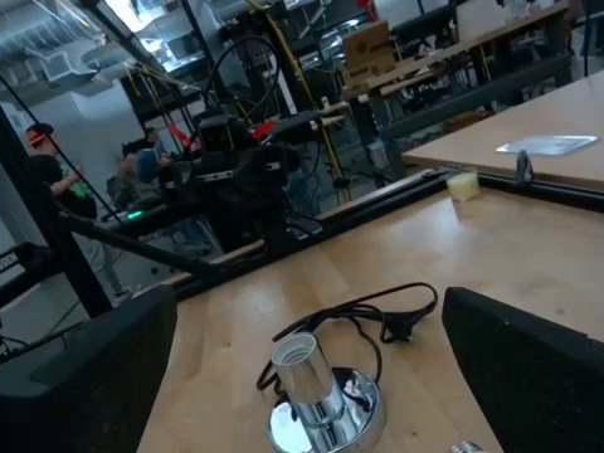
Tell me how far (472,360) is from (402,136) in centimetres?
223.0

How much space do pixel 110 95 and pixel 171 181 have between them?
451.3cm

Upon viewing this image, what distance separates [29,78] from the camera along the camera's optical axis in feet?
13.223

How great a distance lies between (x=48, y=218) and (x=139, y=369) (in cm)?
70.7

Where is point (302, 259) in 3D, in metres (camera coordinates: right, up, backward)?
(0.000, -0.056, -0.692)

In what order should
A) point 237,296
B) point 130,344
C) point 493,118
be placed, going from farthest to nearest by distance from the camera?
point 493,118 > point 237,296 > point 130,344

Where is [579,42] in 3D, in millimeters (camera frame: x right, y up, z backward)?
(1525, 1018, -2356)

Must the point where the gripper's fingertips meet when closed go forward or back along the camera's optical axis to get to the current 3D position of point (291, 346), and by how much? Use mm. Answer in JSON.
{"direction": "forward", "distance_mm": 212}

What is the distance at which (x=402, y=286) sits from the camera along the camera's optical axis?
1.603 ft

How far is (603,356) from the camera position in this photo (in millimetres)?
70

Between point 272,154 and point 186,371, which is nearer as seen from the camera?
point 186,371

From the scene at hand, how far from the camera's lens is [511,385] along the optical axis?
8.5 centimetres

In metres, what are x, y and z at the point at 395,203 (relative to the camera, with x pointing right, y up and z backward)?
(0.169, 0.042, -0.760)

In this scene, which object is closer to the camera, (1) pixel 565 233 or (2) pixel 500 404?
(2) pixel 500 404

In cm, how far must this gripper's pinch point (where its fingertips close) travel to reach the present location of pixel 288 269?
56.8

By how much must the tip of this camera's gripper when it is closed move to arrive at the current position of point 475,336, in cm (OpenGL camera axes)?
(3.7, -0.6, 1.3)

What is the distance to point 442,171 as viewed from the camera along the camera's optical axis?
2.690ft

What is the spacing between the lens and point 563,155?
0.683m

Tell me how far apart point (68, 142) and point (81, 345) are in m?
5.016

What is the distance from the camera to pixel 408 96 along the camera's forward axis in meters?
2.629

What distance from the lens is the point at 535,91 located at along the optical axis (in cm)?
226.8

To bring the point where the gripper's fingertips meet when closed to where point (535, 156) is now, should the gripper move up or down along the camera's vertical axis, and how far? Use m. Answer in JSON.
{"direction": "up", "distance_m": 0.138}

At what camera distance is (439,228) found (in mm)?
612

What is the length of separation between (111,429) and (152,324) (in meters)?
0.022

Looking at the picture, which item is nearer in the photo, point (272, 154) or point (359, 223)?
point (272, 154)

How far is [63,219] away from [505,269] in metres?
0.669

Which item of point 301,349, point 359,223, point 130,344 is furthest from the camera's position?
point 359,223
